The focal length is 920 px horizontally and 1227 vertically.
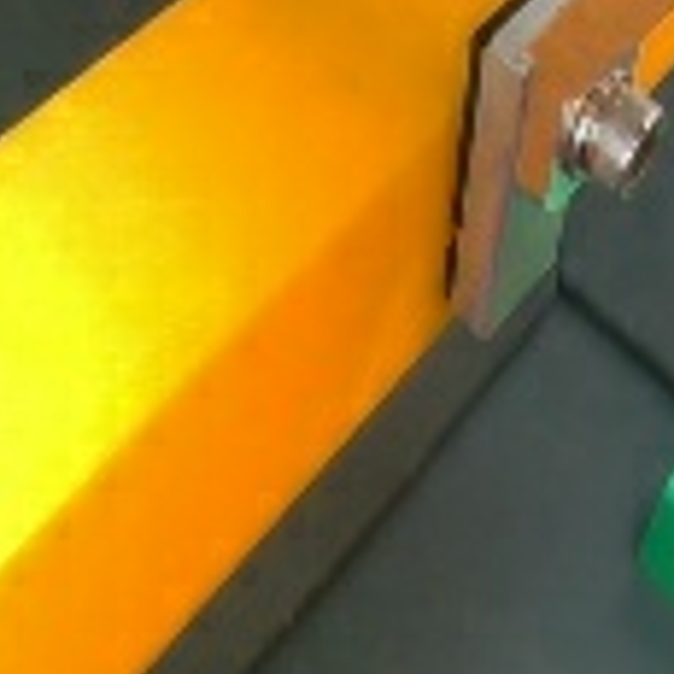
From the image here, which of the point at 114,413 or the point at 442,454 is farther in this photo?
the point at 442,454

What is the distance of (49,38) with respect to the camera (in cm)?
30.3

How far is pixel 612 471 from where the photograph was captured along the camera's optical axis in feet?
1.326

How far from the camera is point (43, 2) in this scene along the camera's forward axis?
0.305m

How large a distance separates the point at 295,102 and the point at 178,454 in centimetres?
4.0

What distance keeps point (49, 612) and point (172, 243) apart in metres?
0.036

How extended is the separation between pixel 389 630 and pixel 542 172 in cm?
26.9

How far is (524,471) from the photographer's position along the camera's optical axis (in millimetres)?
404

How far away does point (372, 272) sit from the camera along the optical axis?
0.415 feet

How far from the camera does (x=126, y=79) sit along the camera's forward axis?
126 millimetres

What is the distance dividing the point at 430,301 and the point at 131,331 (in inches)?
2.17

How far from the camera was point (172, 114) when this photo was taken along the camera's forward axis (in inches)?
4.88

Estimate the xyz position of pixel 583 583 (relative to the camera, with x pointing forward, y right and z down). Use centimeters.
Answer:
(37.8, 10.2, 7.6)

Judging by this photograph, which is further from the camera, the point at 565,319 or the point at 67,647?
the point at 565,319

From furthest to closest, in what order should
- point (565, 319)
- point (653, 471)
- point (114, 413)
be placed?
1. point (565, 319)
2. point (653, 471)
3. point (114, 413)

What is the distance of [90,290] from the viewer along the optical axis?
0.110 m

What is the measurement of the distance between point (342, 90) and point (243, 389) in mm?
35

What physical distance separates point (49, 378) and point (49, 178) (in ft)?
0.078

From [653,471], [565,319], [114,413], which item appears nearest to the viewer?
[114,413]

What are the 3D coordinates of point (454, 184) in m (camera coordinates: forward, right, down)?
(0.135, 0.017, -0.017)

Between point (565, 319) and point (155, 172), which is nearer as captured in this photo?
point (155, 172)

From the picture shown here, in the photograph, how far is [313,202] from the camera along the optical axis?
0.386 feet

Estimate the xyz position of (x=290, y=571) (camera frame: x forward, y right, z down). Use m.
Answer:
(0.362, -0.019, 0.070)
